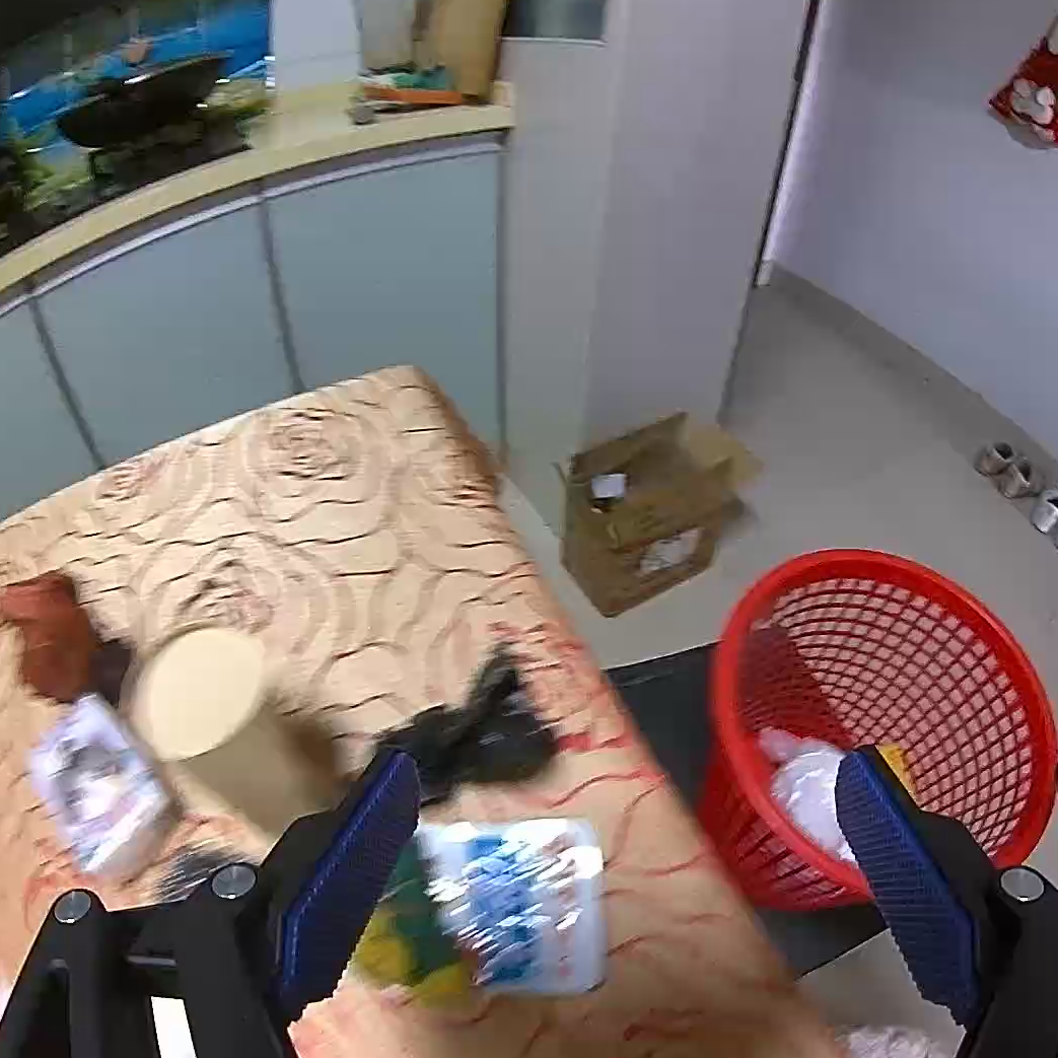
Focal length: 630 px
Q: If the blue-white wrapper is dragged toward the paper cup, which side of the blue-white wrapper leads, right or left?
A: left
Q: Suppose the picture is mirrored top-to-bottom. Is the paper cup then to the right or left of the blue-white wrapper?
A: left
